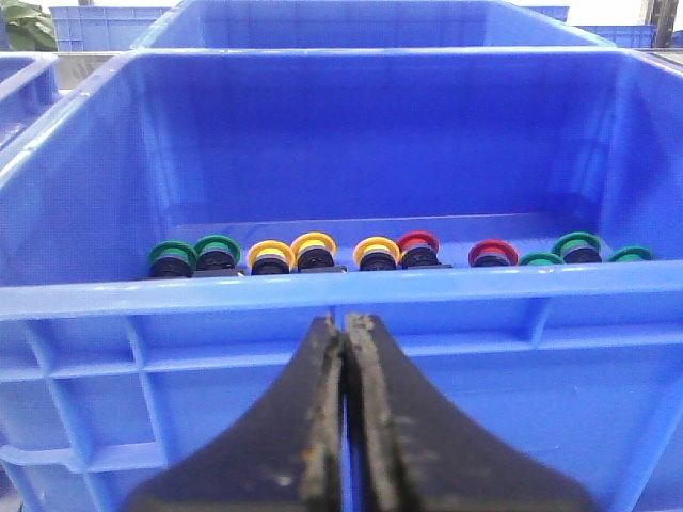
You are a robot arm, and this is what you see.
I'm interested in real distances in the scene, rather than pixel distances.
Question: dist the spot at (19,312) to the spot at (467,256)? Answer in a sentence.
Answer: The segment joining the spot at (19,312) and the spot at (467,256) has a length of 37.0 centimetres.

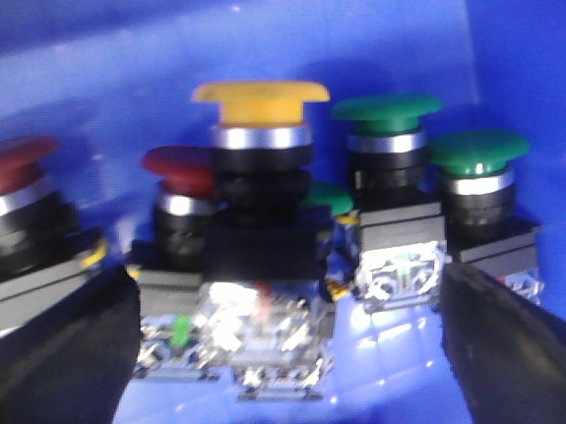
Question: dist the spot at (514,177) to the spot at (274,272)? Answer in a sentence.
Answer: The segment joining the spot at (514,177) and the spot at (274,272) has a length of 10.2 centimetres.

